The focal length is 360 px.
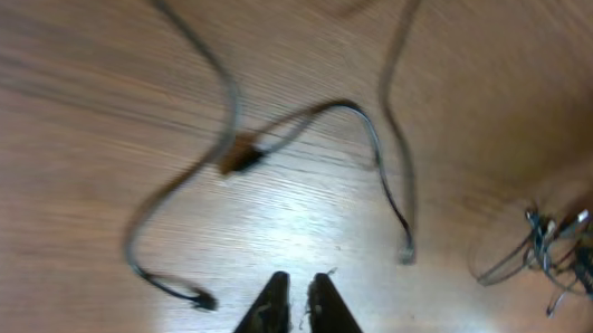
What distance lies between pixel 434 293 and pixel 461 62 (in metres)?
0.290

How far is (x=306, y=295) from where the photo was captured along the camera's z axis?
1.090 ft

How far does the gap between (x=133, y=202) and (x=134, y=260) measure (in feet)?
0.156

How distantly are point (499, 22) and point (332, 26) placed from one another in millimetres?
130

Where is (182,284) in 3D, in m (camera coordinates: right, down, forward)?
(-0.083, 0.086, 0.267)

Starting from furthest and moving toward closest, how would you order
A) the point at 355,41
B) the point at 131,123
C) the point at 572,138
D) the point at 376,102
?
1. the point at 572,138
2. the point at 376,102
3. the point at 355,41
4. the point at 131,123

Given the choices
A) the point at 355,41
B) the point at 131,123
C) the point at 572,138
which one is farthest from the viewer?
the point at 572,138

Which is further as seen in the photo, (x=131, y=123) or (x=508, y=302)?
(x=508, y=302)

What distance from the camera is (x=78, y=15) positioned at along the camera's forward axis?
0.519 feet

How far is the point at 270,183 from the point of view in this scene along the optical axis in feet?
0.809

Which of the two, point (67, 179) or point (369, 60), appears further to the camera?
point (369, 60)

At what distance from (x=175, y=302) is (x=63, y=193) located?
121mm

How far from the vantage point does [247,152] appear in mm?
227

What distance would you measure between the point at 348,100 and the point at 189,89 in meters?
0.099

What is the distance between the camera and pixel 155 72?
0.182m

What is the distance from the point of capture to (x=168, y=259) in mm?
250

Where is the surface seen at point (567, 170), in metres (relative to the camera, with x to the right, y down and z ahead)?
(0.299, 0.004, 0.387)

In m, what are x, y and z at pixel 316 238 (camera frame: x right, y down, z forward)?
(0.016, 0.058, 0.294)

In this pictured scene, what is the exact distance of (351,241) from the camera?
1.028ft

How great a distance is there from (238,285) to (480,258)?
29.6cm

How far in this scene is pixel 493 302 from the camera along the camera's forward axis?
0.511 meters

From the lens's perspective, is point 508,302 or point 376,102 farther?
point 508,302

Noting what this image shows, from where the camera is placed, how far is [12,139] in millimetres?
175
